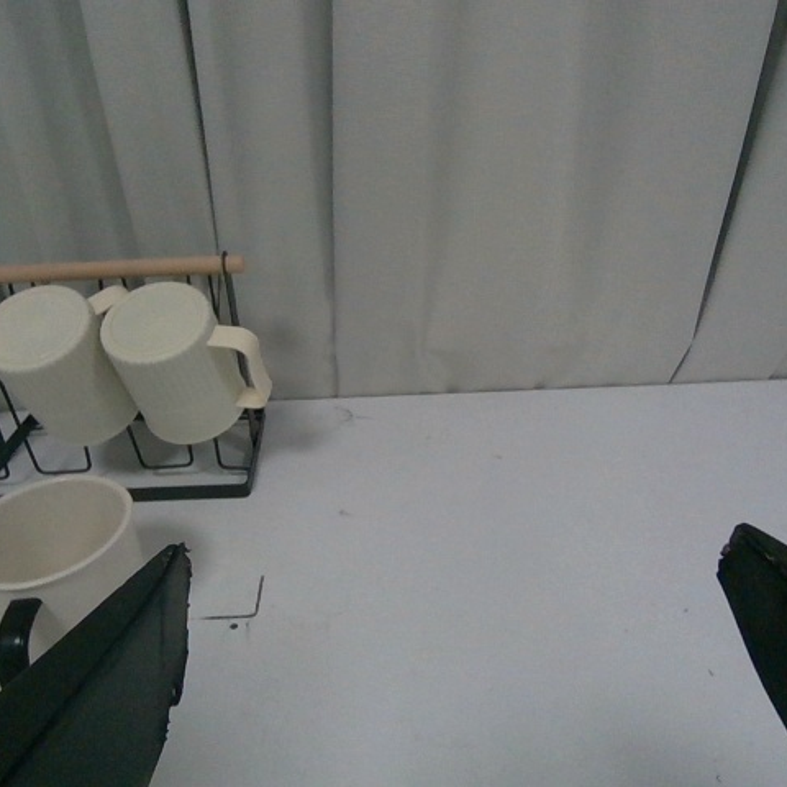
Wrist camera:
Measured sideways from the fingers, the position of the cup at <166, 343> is 144 mm left.
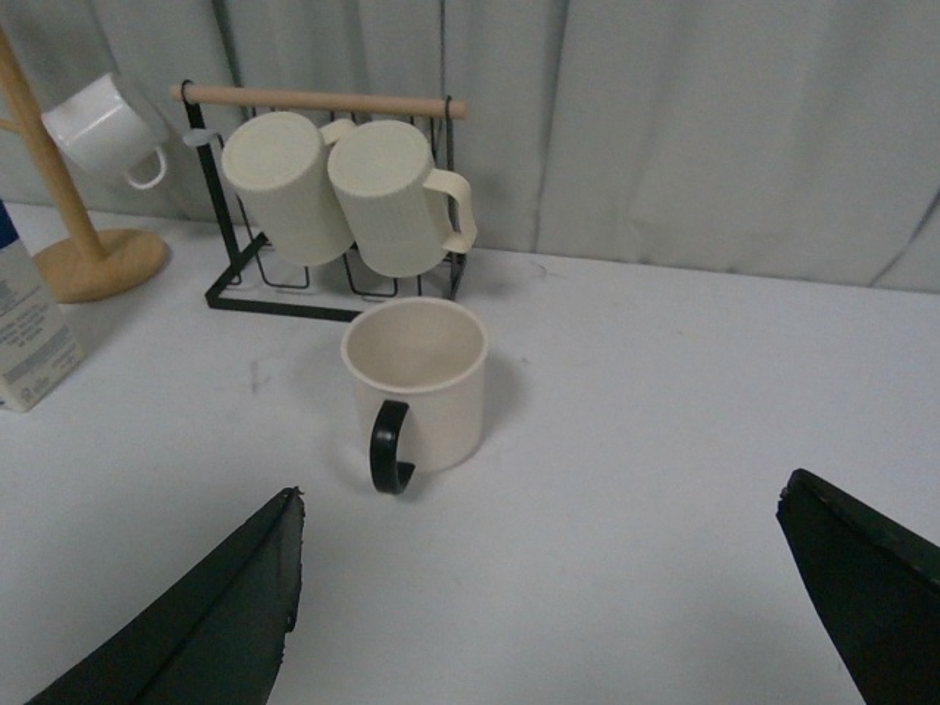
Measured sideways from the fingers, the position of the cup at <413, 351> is 51 mm left.
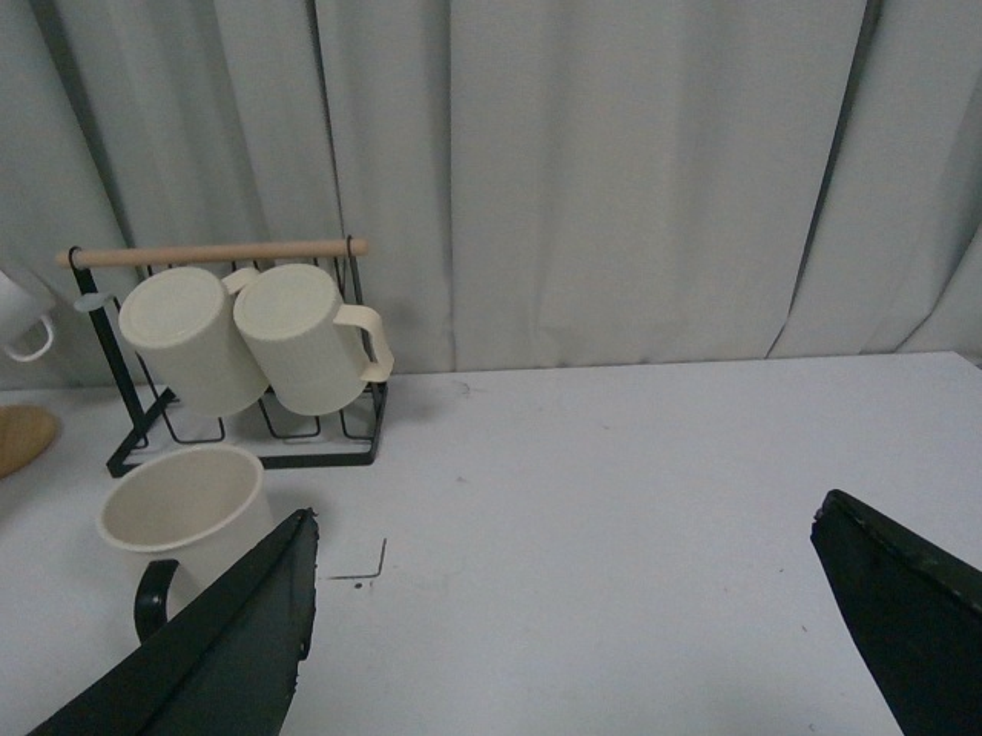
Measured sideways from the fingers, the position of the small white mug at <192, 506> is 206 mm left.
